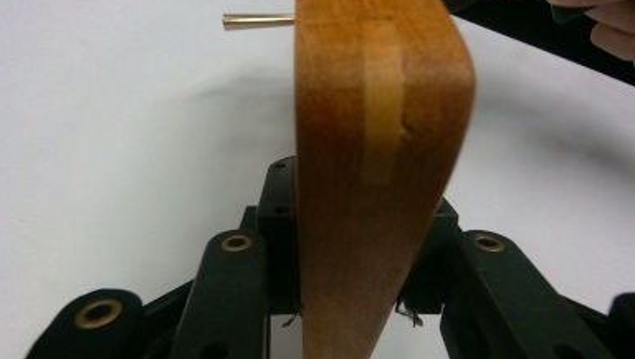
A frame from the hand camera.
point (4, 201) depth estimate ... 0.159 metres
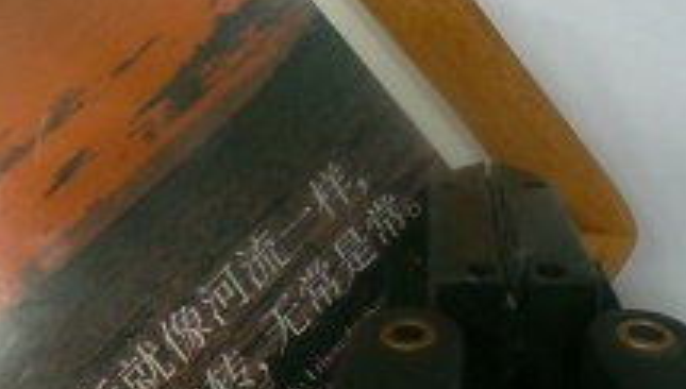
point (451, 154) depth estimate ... 0.138 metres
